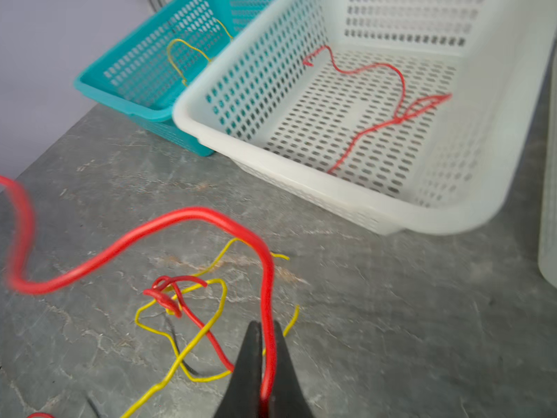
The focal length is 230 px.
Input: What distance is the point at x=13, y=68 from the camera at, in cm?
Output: It's 41.1 cm away.
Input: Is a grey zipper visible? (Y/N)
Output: N
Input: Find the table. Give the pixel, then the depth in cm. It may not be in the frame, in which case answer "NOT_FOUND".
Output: x=358, y=307, 21.3 cm
